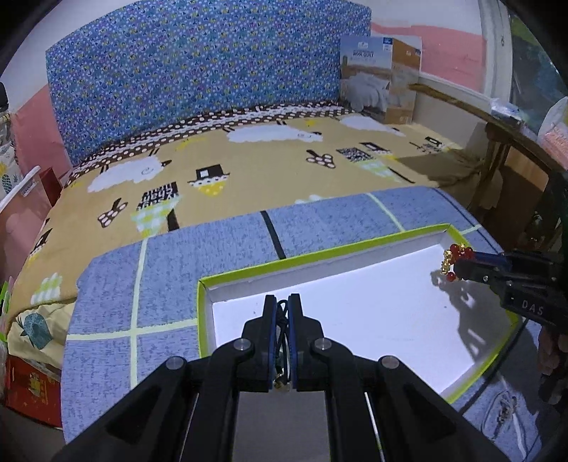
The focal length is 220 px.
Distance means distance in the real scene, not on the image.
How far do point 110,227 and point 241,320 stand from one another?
1.276 ft

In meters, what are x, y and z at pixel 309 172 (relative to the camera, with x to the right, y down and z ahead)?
(0.067, -0.171, 0.497)

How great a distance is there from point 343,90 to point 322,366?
1466mm

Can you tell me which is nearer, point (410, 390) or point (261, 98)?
point (410, 390)

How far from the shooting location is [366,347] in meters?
0.15

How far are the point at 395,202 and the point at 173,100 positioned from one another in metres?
1.12

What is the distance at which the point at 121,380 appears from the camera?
0.12 metres

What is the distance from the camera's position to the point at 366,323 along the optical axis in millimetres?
163

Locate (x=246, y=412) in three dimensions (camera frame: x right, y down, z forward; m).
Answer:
(-0.024, 0.114, 0.116)

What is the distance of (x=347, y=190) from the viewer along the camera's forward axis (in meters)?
0.43

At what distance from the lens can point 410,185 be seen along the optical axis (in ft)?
1.50

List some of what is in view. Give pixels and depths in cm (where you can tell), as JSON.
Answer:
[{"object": "tray", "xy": [367, 314], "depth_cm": 16.9}, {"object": "wooden table", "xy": [497, 128]}, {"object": "yellow sheep-print cover", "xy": [249, 160], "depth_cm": 55.7}, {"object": "blue blanket", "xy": [170, 270], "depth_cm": 20.6}, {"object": "thin black cord bracelet", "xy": [281, 320]}]

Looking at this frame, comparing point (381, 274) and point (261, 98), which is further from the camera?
point (261, 98)

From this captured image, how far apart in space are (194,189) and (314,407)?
46.2cm

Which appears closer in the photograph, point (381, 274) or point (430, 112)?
point (381, 274)

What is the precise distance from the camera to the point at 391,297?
17.8 centimetres

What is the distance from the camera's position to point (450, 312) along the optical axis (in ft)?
0.52

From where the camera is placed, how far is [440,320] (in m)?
0.15
